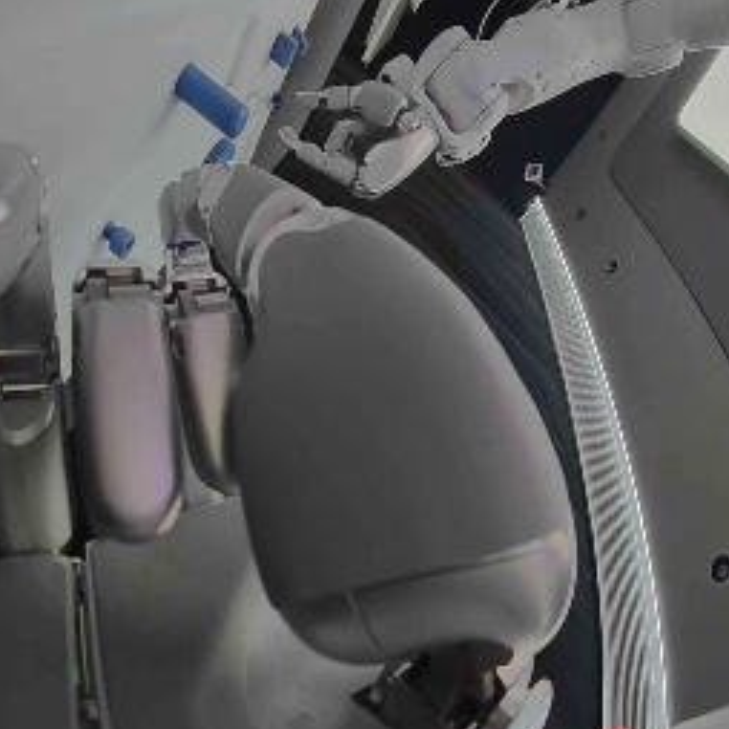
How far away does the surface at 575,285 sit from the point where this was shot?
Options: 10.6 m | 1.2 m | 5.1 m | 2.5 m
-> 2.5 m
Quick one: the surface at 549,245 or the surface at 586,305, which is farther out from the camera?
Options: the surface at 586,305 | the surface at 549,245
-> the surface at 549,245
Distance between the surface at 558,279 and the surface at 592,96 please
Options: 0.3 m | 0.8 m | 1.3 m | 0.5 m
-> 1.3 m
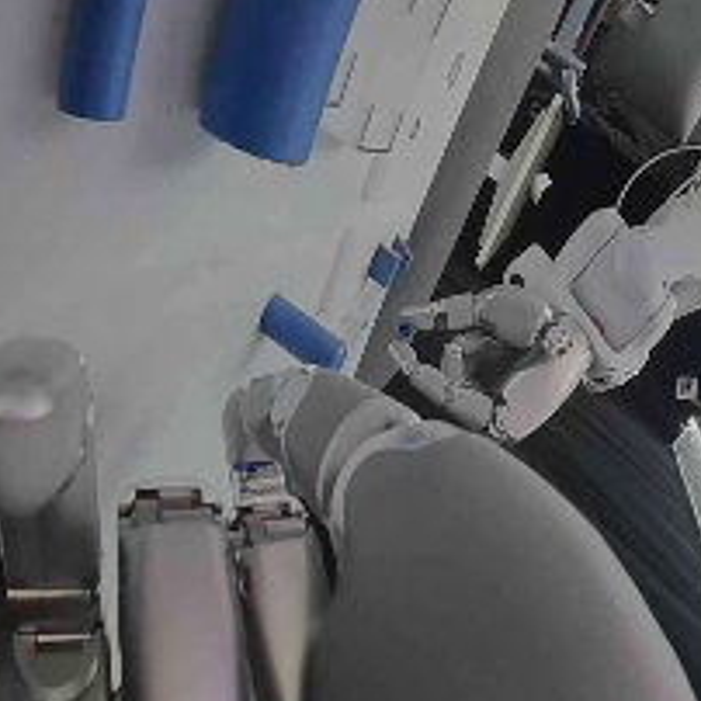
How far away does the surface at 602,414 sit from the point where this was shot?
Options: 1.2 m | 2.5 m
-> 2.5 m
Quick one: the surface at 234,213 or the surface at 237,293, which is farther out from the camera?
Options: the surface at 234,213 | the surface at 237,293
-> the surface at 237,293
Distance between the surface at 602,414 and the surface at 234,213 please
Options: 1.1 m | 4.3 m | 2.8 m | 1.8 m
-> 2.8 m
